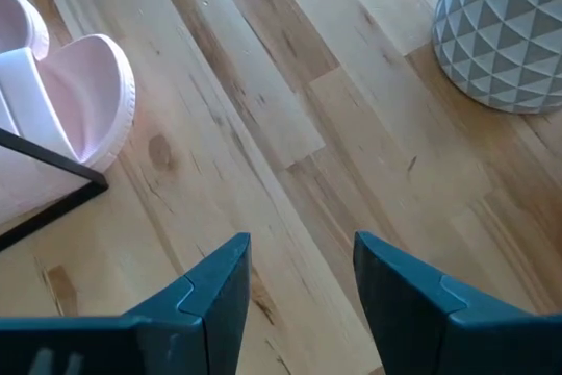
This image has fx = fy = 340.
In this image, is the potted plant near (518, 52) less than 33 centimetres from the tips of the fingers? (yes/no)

yes

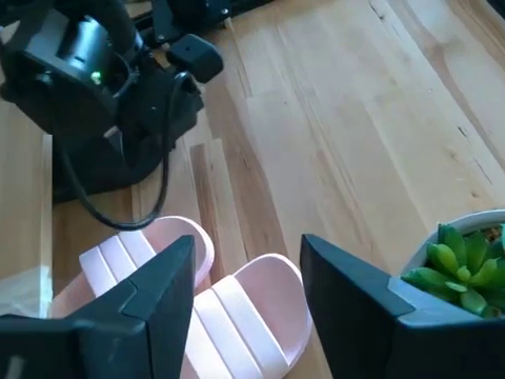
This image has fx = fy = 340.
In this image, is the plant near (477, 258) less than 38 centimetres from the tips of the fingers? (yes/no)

yes

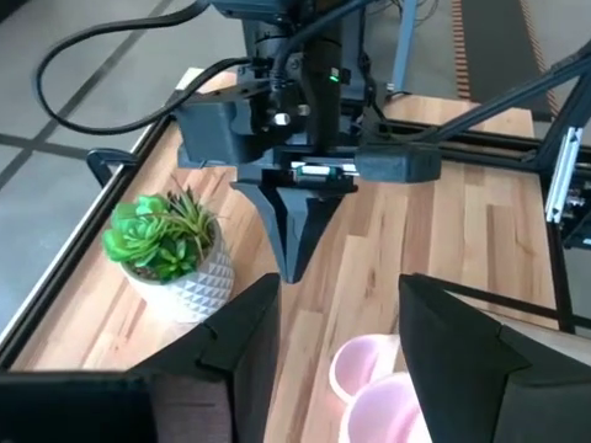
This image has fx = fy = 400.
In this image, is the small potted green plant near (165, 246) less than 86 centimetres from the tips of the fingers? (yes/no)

yes

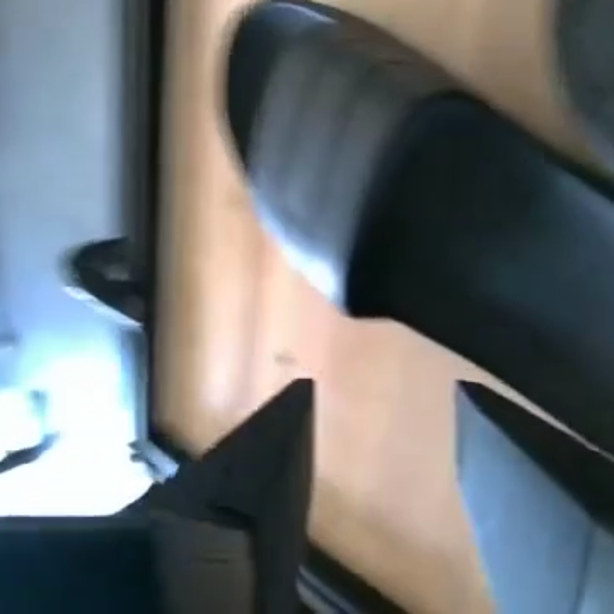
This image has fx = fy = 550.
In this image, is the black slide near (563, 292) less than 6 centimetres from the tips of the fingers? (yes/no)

no

